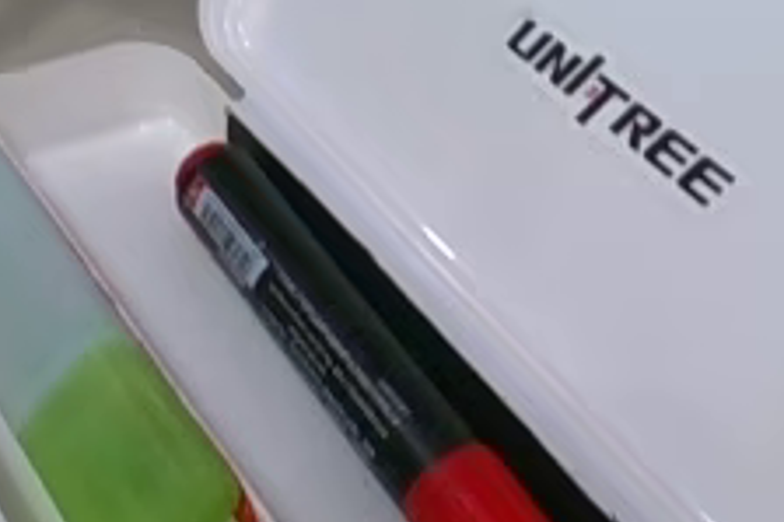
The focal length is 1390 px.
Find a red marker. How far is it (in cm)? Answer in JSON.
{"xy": [467, 502], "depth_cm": 22.8}
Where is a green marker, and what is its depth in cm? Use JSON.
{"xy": [138, 485], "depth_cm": 23.9}
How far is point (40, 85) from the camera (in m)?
0.31
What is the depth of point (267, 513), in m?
0.23
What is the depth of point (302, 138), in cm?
29.4
